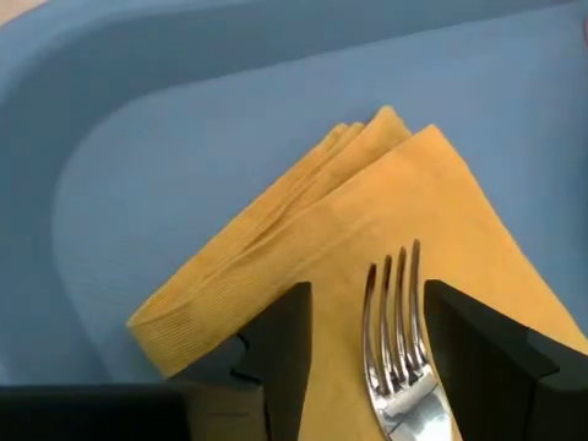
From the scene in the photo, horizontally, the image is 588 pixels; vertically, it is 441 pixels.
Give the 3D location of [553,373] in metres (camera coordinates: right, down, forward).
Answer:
(0.038, 0.023, 0.055)

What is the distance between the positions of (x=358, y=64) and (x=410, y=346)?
110 millimetres

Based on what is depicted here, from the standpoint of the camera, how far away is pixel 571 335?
5.35 inches

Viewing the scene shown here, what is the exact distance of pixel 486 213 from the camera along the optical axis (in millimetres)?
138

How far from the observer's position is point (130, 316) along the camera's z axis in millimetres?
105

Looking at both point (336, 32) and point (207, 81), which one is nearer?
point (207, 81)

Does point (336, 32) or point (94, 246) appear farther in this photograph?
point (336, 32)

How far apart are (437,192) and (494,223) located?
0.025 metres

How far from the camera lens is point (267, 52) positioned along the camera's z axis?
14.0 centimetres

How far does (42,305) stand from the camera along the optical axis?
96 millimetres

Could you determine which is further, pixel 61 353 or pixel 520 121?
pixel 520 121

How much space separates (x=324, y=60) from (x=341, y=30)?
0.015 metres

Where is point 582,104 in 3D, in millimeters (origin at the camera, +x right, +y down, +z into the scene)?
(171, -69, 221)

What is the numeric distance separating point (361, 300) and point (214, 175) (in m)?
0.058

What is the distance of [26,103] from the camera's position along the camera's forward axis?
0.098m

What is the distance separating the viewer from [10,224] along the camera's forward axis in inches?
3.75

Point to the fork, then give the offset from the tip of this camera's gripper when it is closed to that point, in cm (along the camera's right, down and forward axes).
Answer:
(408, 402), offset (1.4, 3.3, 0.4)

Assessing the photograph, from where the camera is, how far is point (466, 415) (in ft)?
0.256
